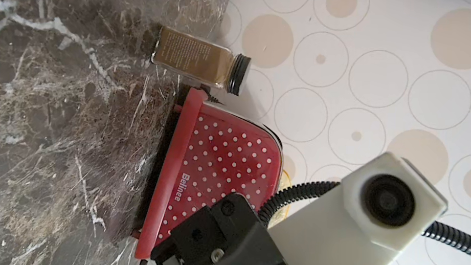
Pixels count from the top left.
Query: Estimate the physical length of the brown bottle at (192, 56) from the picture.
Result: Best guess, 10.3cm.
